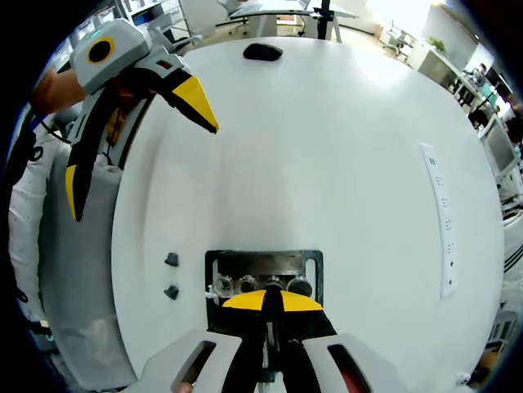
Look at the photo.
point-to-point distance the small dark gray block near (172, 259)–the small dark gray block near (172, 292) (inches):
1.7
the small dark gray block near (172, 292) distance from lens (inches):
6.9
